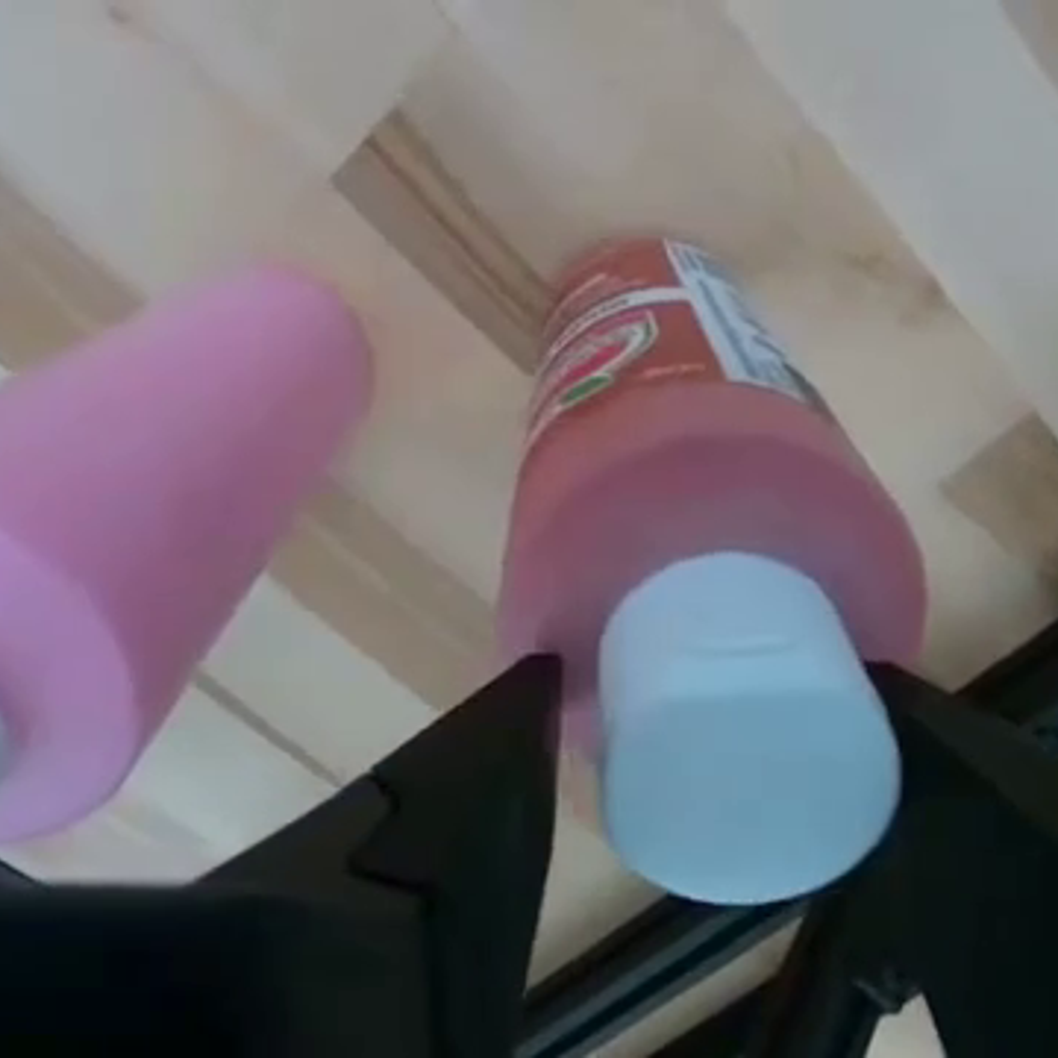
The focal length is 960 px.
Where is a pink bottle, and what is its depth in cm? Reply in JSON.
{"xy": [715, 583], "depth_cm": 9.3}
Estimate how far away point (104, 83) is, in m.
0.200
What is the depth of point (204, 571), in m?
0.128
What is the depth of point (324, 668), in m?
0.265
